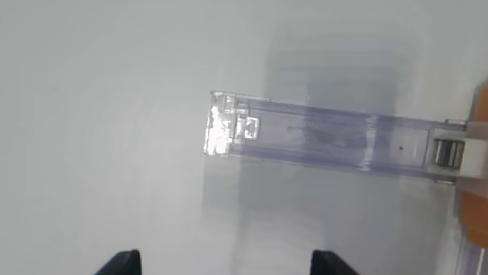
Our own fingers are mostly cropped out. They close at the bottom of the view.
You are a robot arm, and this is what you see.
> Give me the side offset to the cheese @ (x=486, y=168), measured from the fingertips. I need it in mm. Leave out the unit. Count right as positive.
134
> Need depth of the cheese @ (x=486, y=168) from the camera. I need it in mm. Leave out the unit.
225
